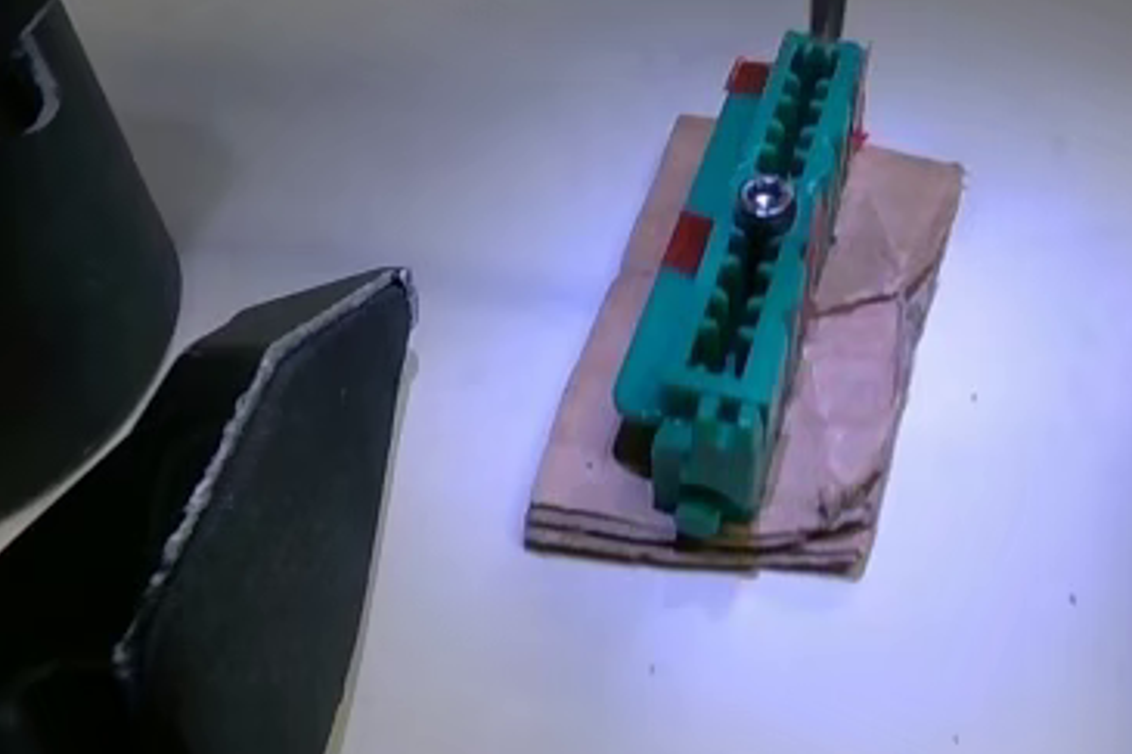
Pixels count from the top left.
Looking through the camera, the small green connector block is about 4 in away.
